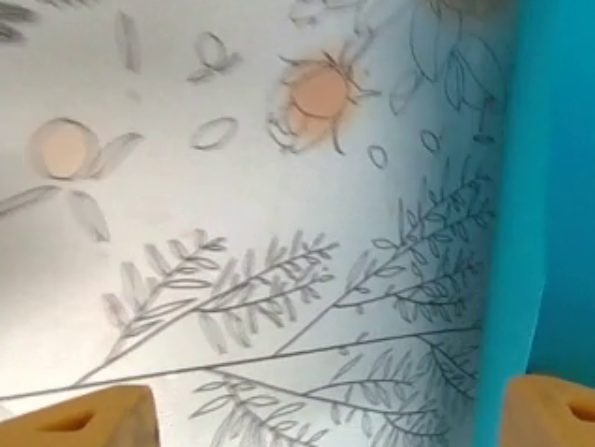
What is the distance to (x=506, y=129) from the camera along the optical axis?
0.17 m

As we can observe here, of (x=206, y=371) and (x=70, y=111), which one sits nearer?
(x=70, y=111)

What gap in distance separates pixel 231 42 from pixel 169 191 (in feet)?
0.09

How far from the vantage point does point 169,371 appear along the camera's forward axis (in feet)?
0.44

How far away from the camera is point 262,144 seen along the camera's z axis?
0.13m

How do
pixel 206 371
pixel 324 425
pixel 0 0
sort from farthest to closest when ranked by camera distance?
pixel 324 425, pixel 206 371, pixel 0 0

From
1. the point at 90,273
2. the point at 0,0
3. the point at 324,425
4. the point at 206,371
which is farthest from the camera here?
the point at 324,425

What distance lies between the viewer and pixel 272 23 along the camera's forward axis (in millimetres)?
125

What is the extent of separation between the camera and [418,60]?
0.492ft

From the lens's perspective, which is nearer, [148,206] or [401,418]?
[148,206]

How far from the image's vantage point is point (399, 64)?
14.7cm

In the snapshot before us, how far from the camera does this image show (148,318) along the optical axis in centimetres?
12.7

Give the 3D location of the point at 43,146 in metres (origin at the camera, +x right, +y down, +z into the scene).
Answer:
(-0.037, -0.011, 0.107)

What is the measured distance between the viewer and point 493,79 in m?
0.17

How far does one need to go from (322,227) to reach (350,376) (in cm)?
3.7

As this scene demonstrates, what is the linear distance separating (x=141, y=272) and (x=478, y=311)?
0.321 ft

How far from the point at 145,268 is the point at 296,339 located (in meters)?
0.04

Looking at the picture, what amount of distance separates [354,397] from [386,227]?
0.04 meters

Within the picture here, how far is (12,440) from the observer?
7.8 centimetres

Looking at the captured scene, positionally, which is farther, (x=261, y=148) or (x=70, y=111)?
(x=261, y=148)

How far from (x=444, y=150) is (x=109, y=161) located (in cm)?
7.9

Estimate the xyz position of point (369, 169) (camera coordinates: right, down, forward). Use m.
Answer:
(0.015, -0.011, 0.150)

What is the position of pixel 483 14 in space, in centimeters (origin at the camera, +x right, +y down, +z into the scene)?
(4.1, -4.7, 15.9)
